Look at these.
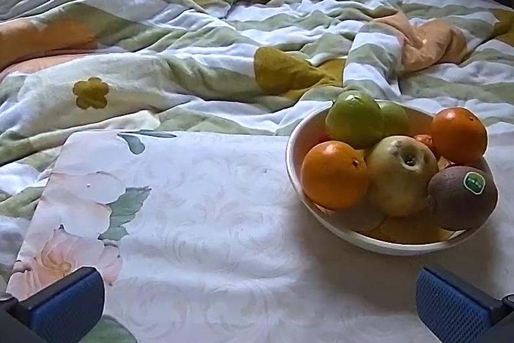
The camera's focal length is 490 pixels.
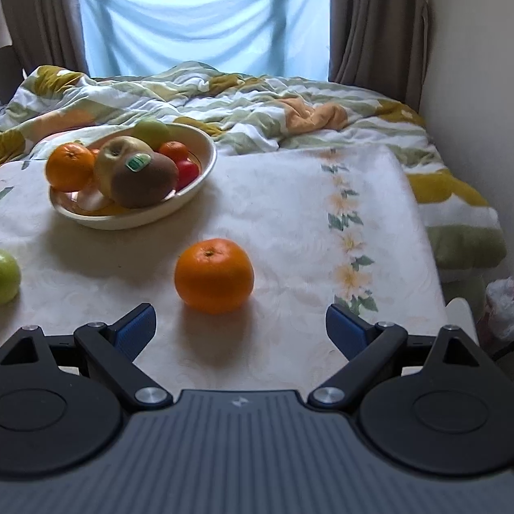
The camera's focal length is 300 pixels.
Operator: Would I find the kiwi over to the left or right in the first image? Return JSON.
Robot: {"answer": "right"}
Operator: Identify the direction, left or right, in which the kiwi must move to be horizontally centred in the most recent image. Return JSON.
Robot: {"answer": "right"}
